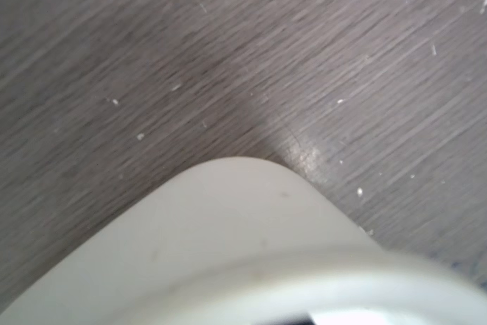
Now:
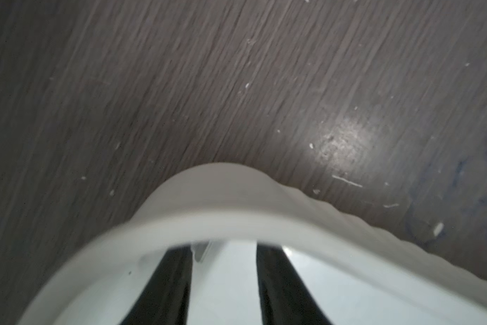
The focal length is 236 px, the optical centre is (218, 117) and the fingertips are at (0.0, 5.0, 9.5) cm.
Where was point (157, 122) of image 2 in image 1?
[233, 86]
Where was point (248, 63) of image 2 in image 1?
[353, 79]
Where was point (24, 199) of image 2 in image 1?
[22, 88]
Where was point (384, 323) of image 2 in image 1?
out of view
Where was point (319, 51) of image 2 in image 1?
[416, 107]
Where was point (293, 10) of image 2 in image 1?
[419, 54]
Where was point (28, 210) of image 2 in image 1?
[21, 104]
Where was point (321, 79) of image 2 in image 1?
[402, 134]
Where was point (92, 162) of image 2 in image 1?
[136, 89]
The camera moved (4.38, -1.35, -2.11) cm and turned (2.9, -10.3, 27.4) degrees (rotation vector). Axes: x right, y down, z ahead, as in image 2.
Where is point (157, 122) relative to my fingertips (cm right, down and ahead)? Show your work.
Same point in image 1: (233, 86)
Lens distortion: small
With the camera's turn undone = (233, 86) rotated by (-2.9, 10.3, -27.4) degrees = (261, 84)
Shift in x = 261 − 157 = 104 px
Pixels from centre = 261 − 218 = 43 px
Depth = (focal length × move right − pixels from centre × move ahead) / shift = (236 × 4.38 − 43 × (-2.11)) / 104 = (1033.68 − (-90.73)) / 104 = 1124.41 / 104 = 10.8 cm
Right of the camera = (x − centre x) × depth / focal length = (157 − 218) × 10.8 / 236 = -2.8 cm
Down from the camera = (y − centre y) × depth / focal length = (122 − 117) × 10.8 / 236 = 0.2 cm
Offset = (right, down, depth) − fingertips = (-2.8, 0.2, 10.8) − (0.0, 5.0, 9.5) = (-2.8, -4.8, 1.3) cm
Between the fingers? no
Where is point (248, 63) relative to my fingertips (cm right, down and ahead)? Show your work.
Same point in image 1: (353, 79)
Lens distortion: small
With the camera's turn undone = (353, 79) rotated by (-2.9, 10.3, -27.4) degrees = (377, 13)
Shift in x = 377 − 248 = 129 px
Pixels from centre = 377 − 218 = 159 px
Depth = (focal length × move right − pixels from centre × move ahead) / shift = (236 × 4.38 − 159 × (-2.11)) / 129 = (1033.68 − (-335.49)) / 129 = 1369.17 / 129 = 10.6 cm
Right of the camera ≈ 1.3 cm
Down from the camera ≈ -2.2 cm
Offset = (right, down, depth) − fingertips = (1.3, -2.2, 10.6) − (0.0, 5.0, 9.5) = (1.3, -7.2, 1.1) cm
Between the fingers? no
